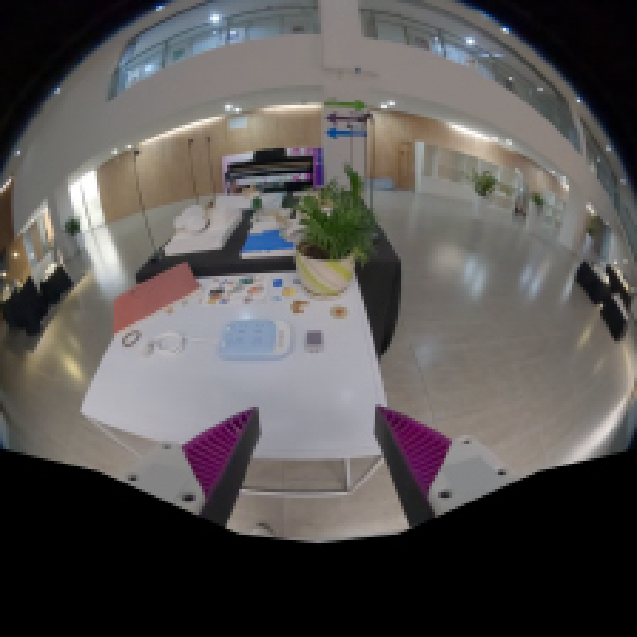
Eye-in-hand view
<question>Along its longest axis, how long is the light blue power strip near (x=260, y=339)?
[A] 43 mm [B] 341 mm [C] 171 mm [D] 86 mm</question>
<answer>C</answer>
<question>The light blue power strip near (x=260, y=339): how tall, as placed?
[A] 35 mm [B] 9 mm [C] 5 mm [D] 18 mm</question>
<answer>A</answer>
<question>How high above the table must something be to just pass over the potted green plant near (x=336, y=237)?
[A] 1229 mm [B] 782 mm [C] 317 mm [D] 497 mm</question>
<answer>C</answer>
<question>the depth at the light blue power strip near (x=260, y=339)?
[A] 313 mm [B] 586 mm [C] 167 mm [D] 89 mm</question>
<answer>B</answer>
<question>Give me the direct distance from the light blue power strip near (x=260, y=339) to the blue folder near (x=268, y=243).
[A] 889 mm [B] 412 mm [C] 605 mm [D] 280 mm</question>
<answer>C</answer>
